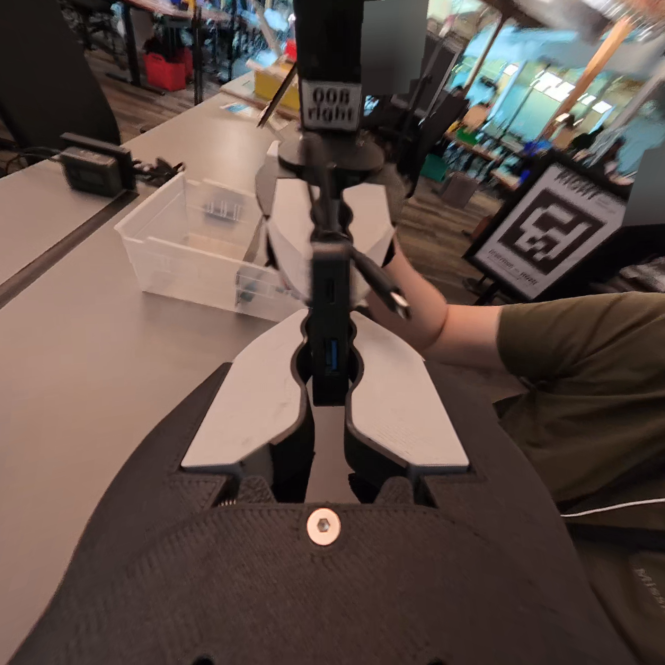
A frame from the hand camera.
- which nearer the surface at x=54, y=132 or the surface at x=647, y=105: The surface at x=54, y=132
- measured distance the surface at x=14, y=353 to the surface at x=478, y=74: 7.084 m
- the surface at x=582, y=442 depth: 0.319 m
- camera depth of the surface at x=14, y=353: 0.297 m
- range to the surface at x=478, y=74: 4.890 m
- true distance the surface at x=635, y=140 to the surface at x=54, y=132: 6.640 m
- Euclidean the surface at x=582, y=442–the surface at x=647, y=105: 6.865 m
